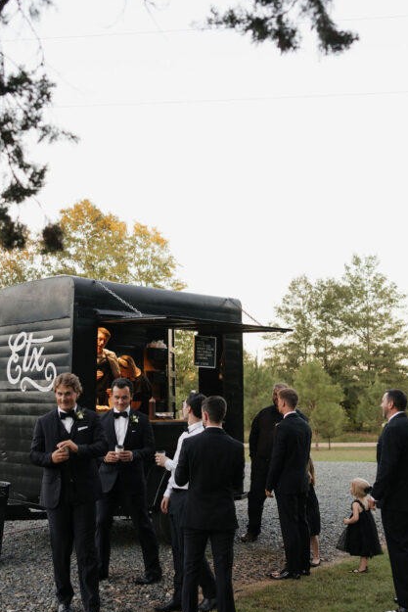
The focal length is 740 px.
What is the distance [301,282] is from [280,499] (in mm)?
43249

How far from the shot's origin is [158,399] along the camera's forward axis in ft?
35.0

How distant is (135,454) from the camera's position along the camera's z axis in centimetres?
696

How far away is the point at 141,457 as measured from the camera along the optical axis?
23.1 ft

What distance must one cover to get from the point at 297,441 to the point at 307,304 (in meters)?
42.9

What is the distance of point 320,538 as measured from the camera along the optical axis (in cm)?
961

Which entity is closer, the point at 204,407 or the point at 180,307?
the point at 204,407

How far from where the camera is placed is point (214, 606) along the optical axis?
19.8ft

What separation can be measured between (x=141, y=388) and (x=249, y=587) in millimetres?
3463

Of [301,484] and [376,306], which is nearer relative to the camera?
[301,484]

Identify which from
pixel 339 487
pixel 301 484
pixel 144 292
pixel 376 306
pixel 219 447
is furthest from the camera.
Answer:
pixel 376 306

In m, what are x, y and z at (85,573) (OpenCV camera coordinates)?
(-0.89, 2.01, 5.53)

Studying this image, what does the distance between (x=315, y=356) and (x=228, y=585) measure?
43.2m

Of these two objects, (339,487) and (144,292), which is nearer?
(144,292)

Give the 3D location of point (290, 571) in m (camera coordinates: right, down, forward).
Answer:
(0.83, 2.56, 7.15)

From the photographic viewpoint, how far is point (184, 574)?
17.3 ft

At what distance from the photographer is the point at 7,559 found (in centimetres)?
792

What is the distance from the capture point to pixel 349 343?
47805mm

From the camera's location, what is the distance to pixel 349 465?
72.0ft

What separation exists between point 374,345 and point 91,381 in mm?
40974

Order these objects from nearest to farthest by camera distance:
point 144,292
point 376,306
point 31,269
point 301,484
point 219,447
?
point 219,447
point 301,484
point 144,292
point 31,269
point 376,306

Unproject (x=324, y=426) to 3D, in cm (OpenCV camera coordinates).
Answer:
(489, 491, 3028)

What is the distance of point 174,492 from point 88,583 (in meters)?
0.94
